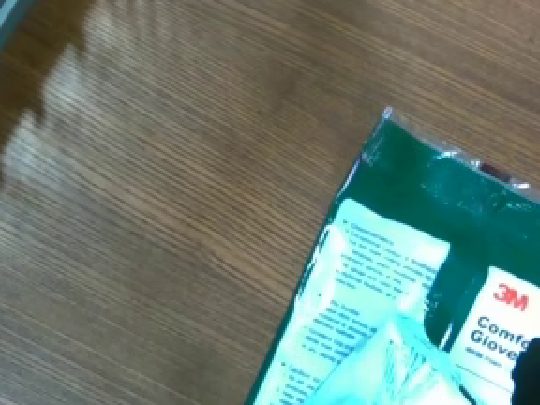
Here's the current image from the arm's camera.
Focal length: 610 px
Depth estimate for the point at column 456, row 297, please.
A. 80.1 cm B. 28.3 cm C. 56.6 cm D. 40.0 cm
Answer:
B
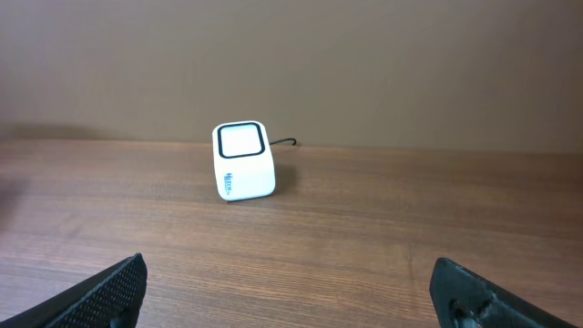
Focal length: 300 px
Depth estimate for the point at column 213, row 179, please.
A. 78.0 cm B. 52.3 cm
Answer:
B
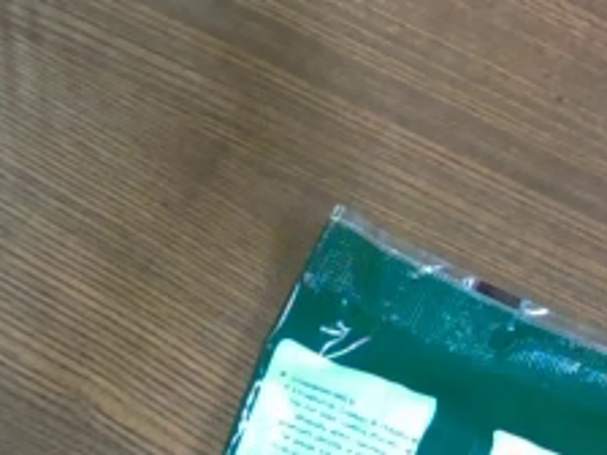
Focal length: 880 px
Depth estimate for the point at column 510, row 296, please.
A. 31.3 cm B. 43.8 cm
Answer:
A
